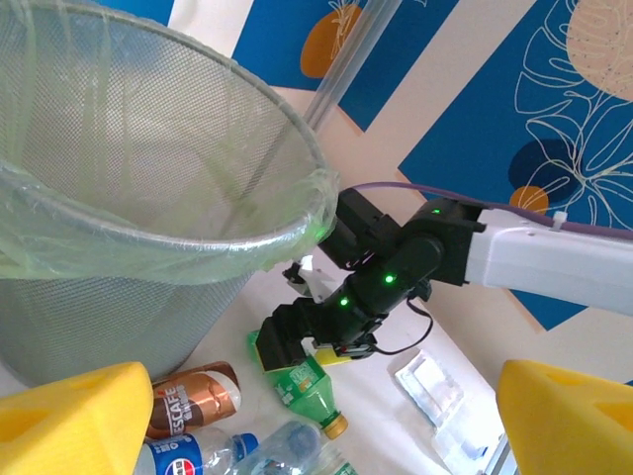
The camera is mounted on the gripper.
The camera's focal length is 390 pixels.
Pick the one farther from the gripper's fingertips: the cap near x=339, y=425 or the blue label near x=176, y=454?
cap
Compared with the small green bottle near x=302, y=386, is the blue label further right or left in the photo?
left
In the direction the gripper is pointing, would moving 0.39m take the fingertips beyond the small green bottle?
yes
Retreating from the small green bottle: gripper down or up in the image?
up
